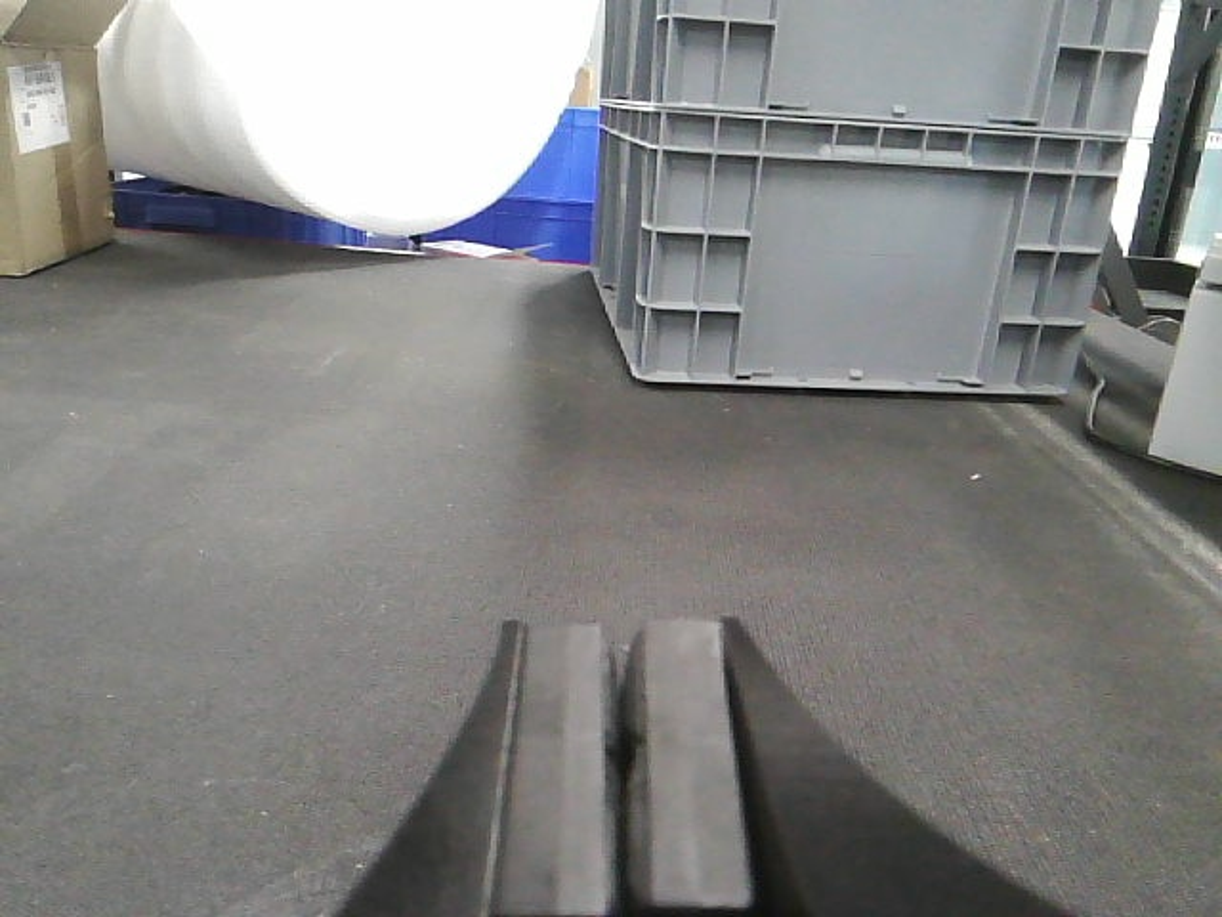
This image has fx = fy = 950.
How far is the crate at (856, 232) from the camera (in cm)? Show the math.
Actual size ≈ 22.5 cm
Edges: (846, 388), (864, 123)
Size in the image = √((864 - 846)² + (388 - 123)²) = 266 px
Depth = focal length · actual size / size in the image = 950 · 22.5 / 266 = 80.4 cm
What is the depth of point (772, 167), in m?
0.793
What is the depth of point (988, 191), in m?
0.811
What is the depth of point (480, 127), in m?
1.337
